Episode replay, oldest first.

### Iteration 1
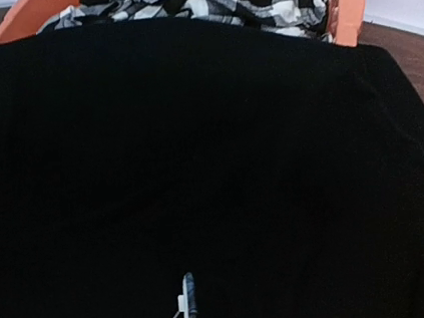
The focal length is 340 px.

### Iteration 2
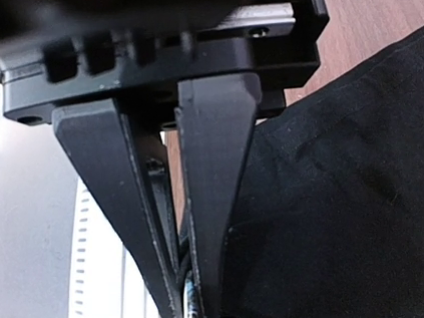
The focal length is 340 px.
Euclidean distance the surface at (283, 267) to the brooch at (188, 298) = 0.135 meters
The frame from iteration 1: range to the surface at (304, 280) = 0.247 meters
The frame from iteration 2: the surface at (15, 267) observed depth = 0.407 meters
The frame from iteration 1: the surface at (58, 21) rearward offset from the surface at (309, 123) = 0.062 meters
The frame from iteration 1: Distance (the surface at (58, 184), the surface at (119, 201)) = 0.073 meters
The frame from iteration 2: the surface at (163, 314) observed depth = 0.097 meters
